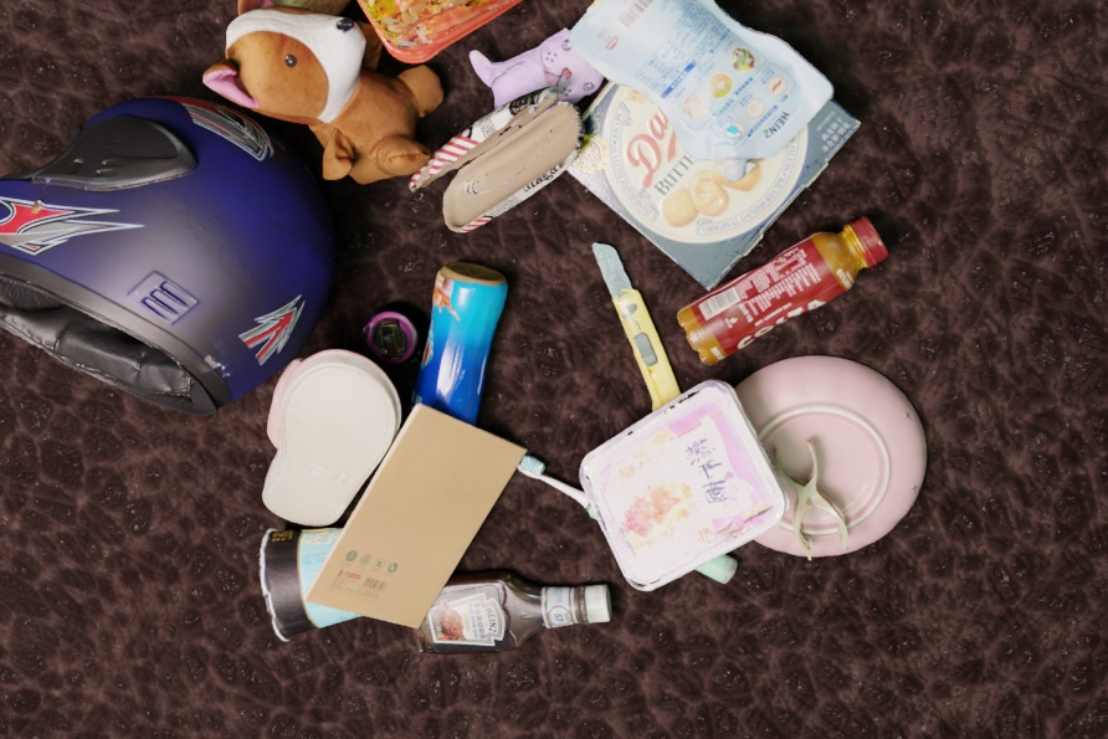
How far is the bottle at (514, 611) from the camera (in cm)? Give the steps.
Endpoints: (415, 630), (610, 617)
True size: about 19.2 cm
Size in the image = sqrt((610 - 415)^2 + (630 - 617)^2) = 195 px
Focal length: about 1140 px
Distance = focal length * true size / size in the image = 1140 * 19.2 / 195 = 112.2 cm
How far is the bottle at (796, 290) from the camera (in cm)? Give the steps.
Endpoints: (688, 342), (879, 234)
True size: about 18.6 cm
Size in the image = sqrt((879 - 688)^2 + (342 - 234)^2) = 219 px
Distance = focal length * true size / size in the image = 1140 * 18.6 / 219 = 96.8 cm
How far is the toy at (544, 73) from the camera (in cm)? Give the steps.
Endpoints: (494, 103), (603, 77)
True size: about 9.5 cm
Size in the image = sqrt((603 - 494)^2 + (103 - 77)^2) = 112 px
Distance = focal length * true size / size in the image = 1140 * 9.5 / 112 = 96.7 cm
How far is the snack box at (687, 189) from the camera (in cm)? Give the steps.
Endpoints: (837, 103), (690, 276)
True size: about 19.0 cm
Size in the image = sqrt((837 - 690)^2 + (276 - 103)^2) = 227 px
Distance = focal length * true size / size in the image = 1140 * 19.0 / 227 = 95.4 cm
